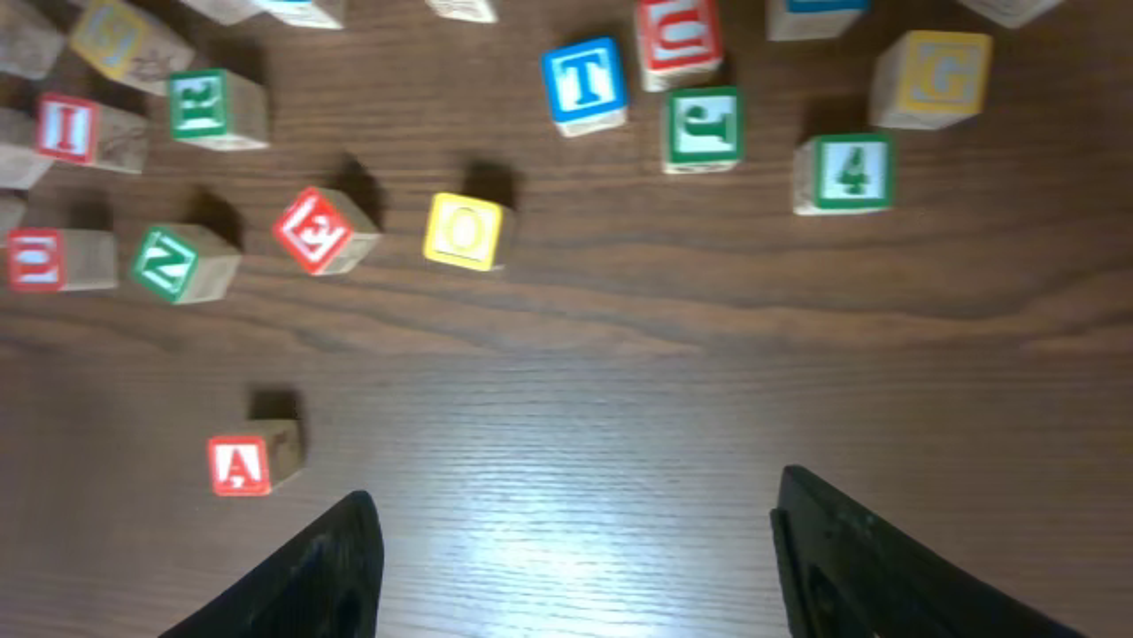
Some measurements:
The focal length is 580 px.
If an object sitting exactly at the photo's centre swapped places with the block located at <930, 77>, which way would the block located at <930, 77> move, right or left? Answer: left
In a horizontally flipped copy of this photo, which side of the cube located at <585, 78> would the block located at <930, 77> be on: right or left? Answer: left
